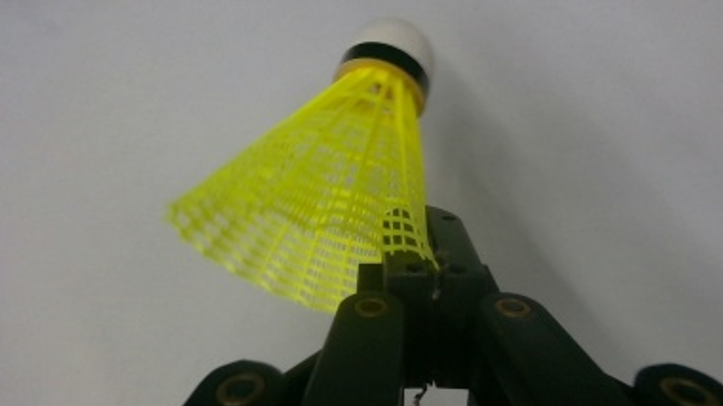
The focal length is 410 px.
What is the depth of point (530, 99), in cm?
16.9
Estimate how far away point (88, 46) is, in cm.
19.8
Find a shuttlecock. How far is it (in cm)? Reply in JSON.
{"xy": [325, 205], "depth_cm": 8.3}
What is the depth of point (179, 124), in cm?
18.5
